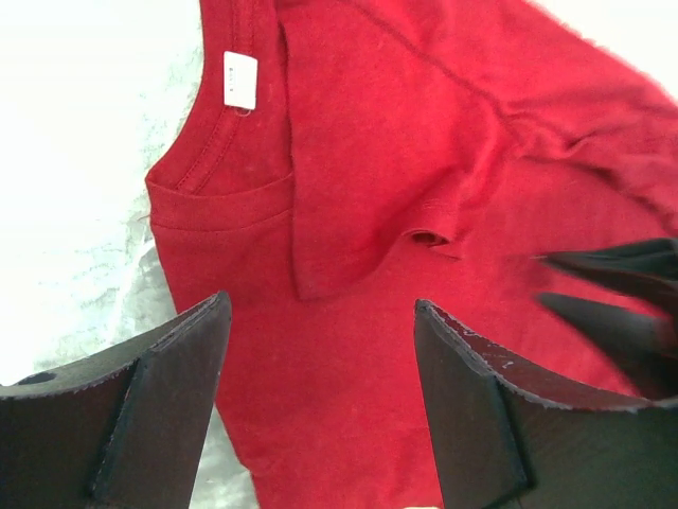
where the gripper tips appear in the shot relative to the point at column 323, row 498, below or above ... above
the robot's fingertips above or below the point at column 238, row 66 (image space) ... below
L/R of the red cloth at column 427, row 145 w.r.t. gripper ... right
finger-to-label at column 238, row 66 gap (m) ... 0.14
